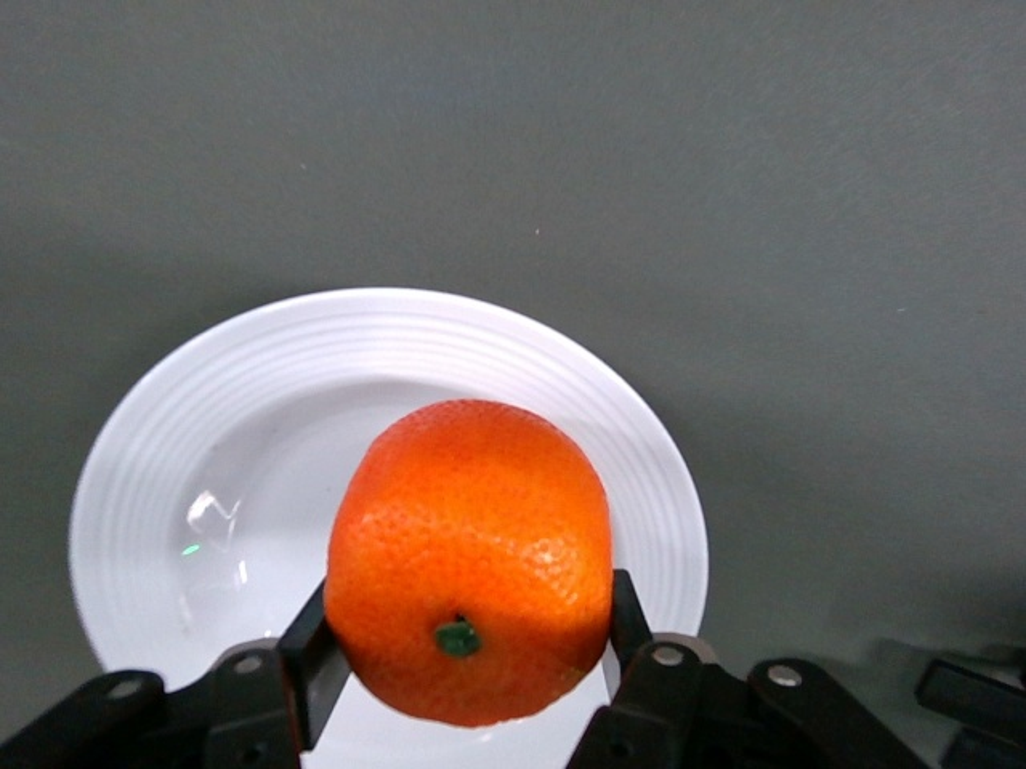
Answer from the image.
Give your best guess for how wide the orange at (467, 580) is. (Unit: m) Around 0.060 metres across.
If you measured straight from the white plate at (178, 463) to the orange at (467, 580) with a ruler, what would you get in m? It's about 0.142 metres.
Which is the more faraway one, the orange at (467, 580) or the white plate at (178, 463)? The white plate.
